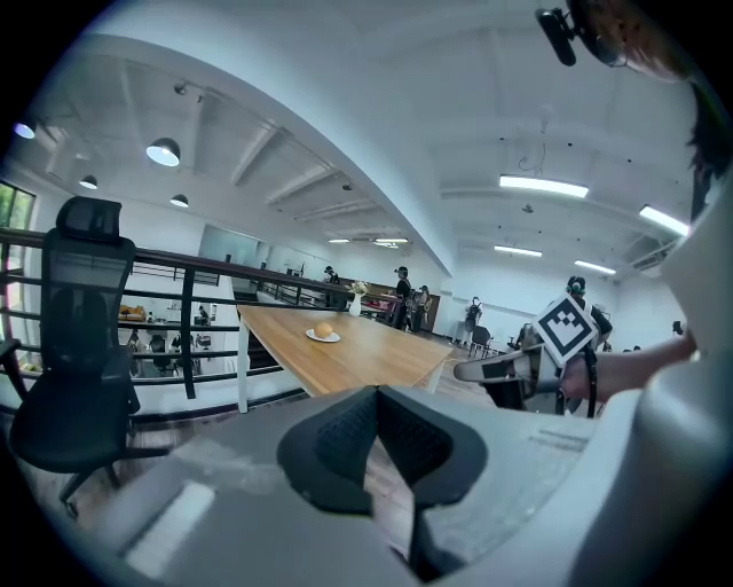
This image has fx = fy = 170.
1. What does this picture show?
It shows a wide, fisheye view past a gripper's dark jaws toward a wooden table in a big white room with an office chair and people in the background.
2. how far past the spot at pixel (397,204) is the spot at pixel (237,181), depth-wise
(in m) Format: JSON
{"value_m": 1.97}
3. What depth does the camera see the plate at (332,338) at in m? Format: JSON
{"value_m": 0.74}
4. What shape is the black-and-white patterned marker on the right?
Square, tilted at an angle
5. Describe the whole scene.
A gripper with dark jaws is in the foreground of a large white room, facing a wooden table that holds a plate with a roundish item on it and a white vase of flowers. A black office chair stands to the left beside a dark railing, and several people are in the background. Lamps and long light fixtures hang from or are fixed to the white ceiling.
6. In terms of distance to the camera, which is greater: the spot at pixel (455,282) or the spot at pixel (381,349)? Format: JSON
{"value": "spot at pixel (455,282)"}
